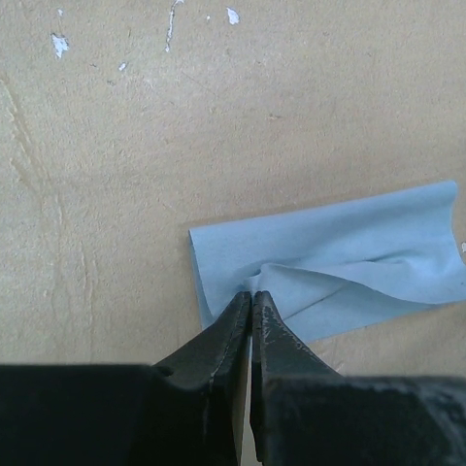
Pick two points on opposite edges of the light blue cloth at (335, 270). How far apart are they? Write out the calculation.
Real span ≈ 6.0 cm
Edges: (324, 207), (347, 330)
Span in the image = sqrt((347 - 324)^2 + (330 - 207)^2) = 125 px
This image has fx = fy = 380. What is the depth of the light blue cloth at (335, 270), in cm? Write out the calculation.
Depth = focal length * real span / span in the image = 380 * 6.0 / 125 = 18.2 cm
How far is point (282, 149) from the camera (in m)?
0.171
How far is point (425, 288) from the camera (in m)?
0.189
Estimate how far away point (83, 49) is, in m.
0.145
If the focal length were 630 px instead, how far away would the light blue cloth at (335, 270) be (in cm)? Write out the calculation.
Depth = focal length * real span / span in the image = 630 * 6.0 / 125 = 30.2 cm
